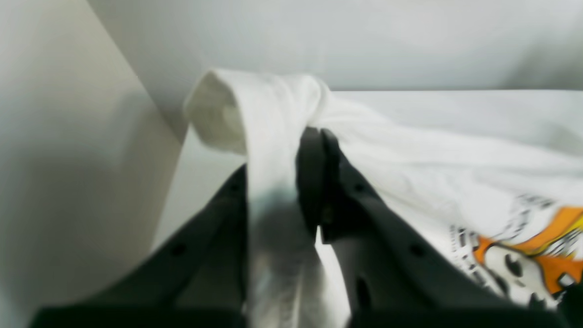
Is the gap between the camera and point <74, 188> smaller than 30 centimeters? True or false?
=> false
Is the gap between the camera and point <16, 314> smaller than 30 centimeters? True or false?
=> false
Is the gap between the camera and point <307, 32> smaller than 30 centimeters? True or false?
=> false
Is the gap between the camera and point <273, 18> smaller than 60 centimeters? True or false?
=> true
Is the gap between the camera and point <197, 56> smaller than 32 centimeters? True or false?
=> false
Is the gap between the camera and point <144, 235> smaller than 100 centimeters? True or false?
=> true
